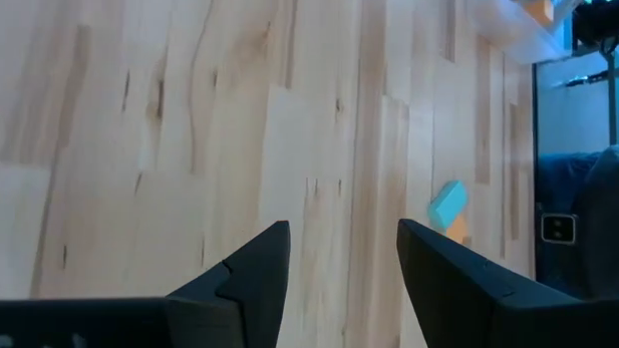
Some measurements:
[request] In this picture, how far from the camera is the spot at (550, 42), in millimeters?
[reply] 465 millimeters
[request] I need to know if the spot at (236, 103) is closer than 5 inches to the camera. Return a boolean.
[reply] false
